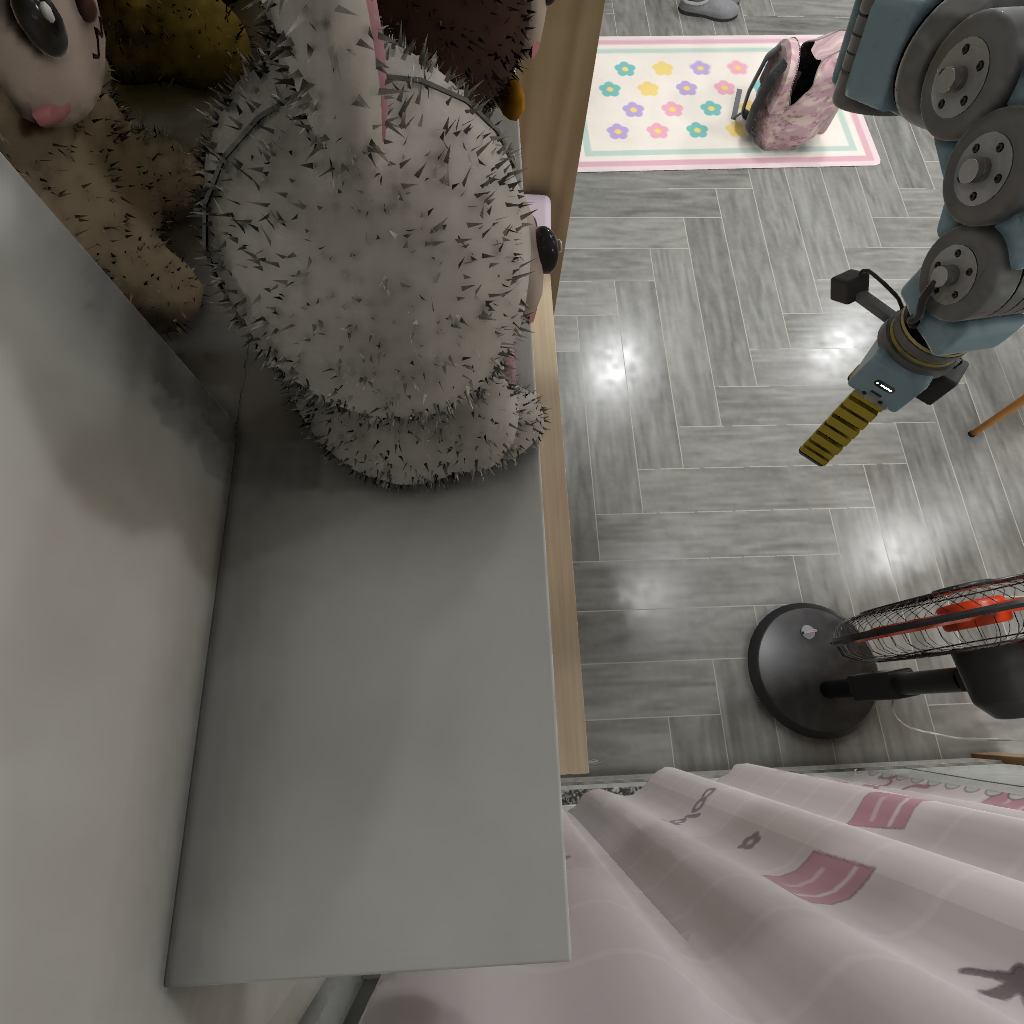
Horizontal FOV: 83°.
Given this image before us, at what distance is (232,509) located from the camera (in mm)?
269

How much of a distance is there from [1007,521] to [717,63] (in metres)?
2.212

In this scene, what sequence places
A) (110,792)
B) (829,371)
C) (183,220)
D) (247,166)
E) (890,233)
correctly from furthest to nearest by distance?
(890,233) > (829,371) > (183,220) > (110,792) > (247,166)

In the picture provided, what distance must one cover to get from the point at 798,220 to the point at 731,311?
54.3 cm

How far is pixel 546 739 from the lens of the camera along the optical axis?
24.1 centimetres

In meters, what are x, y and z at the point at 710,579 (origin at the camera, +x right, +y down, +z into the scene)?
(0.600, 0.204, 1.734)

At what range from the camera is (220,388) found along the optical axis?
0.290 metres

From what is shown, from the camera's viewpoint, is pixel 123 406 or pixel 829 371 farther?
pixel 829 371

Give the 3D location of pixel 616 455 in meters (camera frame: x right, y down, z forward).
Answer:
(0.339, -0.183, 1.860)

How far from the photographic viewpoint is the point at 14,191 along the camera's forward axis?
151mm

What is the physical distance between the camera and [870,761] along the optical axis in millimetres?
1578

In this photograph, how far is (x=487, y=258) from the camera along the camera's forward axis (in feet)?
0.513

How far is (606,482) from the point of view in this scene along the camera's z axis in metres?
1.827

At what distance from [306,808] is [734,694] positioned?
161.6 cm

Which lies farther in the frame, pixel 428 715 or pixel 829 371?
pixel 829 371

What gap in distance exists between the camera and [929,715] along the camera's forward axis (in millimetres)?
1625

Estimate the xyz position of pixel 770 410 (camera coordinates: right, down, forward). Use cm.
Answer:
(87.3, -34.3, 193.9)

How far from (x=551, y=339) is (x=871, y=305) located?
659 millimetres

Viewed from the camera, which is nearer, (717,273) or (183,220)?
(183,220)

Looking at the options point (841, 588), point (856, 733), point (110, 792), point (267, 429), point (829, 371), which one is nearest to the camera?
point (110, 792)

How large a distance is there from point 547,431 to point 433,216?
2.997 ft

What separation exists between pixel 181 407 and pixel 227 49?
0.254 metres

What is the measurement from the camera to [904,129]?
242.1 cm
